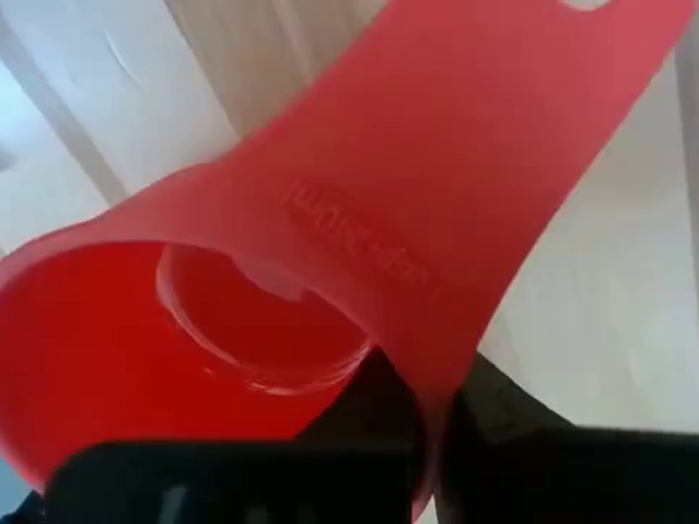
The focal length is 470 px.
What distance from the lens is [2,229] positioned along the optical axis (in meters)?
0.139

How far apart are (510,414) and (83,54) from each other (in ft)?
0.370

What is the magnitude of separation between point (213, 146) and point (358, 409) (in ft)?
0.246

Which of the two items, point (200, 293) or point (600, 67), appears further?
point (200, 293)

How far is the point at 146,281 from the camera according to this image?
0.120 m

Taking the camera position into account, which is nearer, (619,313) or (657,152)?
(657,152)

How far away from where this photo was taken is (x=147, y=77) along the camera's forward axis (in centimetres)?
10.6

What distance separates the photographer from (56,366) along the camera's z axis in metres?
0.102

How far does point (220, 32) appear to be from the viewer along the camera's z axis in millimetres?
98

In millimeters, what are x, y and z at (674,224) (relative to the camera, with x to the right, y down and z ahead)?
(74, -8, 104)

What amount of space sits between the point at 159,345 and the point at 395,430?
8.3cm

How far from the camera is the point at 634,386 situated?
5.22 inches

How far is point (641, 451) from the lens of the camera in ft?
0.110

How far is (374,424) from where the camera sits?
0.062 metres

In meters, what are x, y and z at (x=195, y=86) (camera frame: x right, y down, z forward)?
(-0.034, -0.039, 0.105)

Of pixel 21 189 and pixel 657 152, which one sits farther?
pixel 21 189

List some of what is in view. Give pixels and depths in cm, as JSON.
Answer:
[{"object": "red measuring cup", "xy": [259, 277], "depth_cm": 12.6}]

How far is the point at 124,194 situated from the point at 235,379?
0.189 feet
